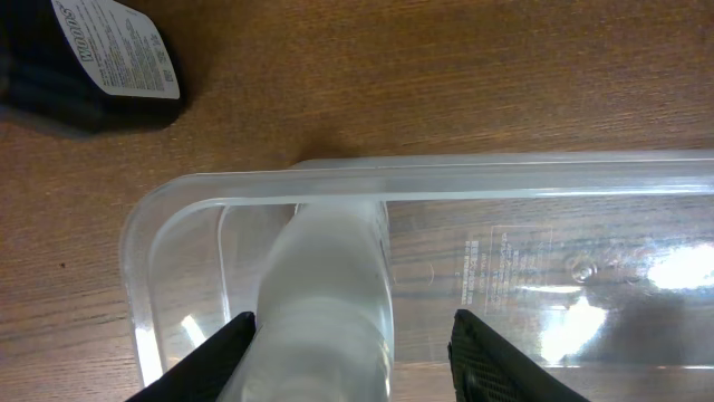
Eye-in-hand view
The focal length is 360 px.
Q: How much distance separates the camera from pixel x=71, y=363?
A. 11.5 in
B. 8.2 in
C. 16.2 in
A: B
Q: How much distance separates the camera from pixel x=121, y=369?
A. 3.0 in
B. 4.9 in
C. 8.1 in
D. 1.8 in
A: C
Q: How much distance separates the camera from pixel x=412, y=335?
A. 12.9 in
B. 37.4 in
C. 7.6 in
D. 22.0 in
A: C
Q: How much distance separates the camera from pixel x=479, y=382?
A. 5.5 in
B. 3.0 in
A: B
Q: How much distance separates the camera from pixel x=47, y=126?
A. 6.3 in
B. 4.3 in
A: B
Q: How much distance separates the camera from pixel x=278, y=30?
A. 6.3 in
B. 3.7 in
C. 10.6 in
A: A
